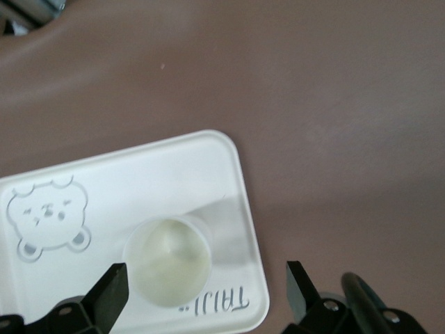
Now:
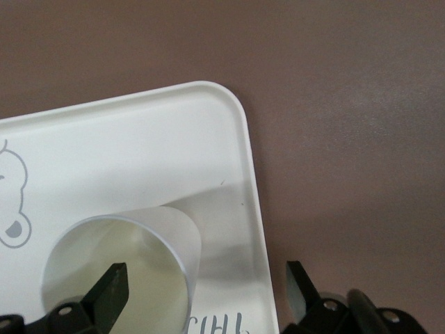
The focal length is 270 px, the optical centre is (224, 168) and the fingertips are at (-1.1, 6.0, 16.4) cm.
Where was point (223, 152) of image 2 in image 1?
[223, 176]
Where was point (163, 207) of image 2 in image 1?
[185, 215]
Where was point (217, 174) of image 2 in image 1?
[219, 191]
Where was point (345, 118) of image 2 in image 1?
[302, 148]
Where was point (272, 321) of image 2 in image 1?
[264, 290]
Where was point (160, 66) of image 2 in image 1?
[176, 121]
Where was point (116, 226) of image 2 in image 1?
[154, 231]
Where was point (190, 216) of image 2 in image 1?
[203, 221]
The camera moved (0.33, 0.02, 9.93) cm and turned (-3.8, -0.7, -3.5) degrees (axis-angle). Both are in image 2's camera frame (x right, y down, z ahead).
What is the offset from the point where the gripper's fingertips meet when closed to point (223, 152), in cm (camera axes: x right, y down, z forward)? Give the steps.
In image 1: (223, 176)
Lens distortion: small
Corrected for the turn = (223, 176) rotated by (3.8, 0.7, 3.5) degrees = (226, 158)
Shift in y = 158 − 152 = 6 px, too small to triangulate
Estimated depth ≈ 20.3 cm
Right of the camera = (x − centre x) × depth / focal length = (223 − 224) × 20.3 / 270 = -0.1 cm
Down from the camera = (y − centre y) × depth / focal length = (152 − 168) × 20.3 / 270 = -1.2 cm
From the fingertips = (right, down, depth) − fingertips = (-0.1, -1.2, 20.3) − (-1.1, 6.0, 16.4) = (1.0, -7.2, 3.9) cm
Between the fingers? no
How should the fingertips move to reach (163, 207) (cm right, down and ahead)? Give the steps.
In image 1: (185, 215)
Lens distortion: small
Corrected for the turn = (185, 215) rotated by (3.8, 0.7, 3.5) degrees = (186, 194)
Shift in x = 186 − 163 = 23 px
Pixels from centre = 186 − 224 = -38 px
Depth = (focal length × move right − pixels from centre × move ahead) / shift = (270 × 0.33 − (-38) × 9.93) / 23 = (89.1 − (-377.34)) / 23 = 466.44 / 23 = 20.3 cm
Right of the camera = (x − centre x) × depth / focal length = (163 − 224) × 20.3 / 270 = -4.6 cm
Down from the camera = (y − centre y) × depth / focal length = (207 − 168) × 20.3 / 270 = 2.9 cm
From the fingertips = (right, down, depth) − fingertips = (-4.6, 2.9, 20.3) − (-1.1, 6.0, 16.4) = (-3.5, -3.1, 3.9) cm
Between the fingers? no
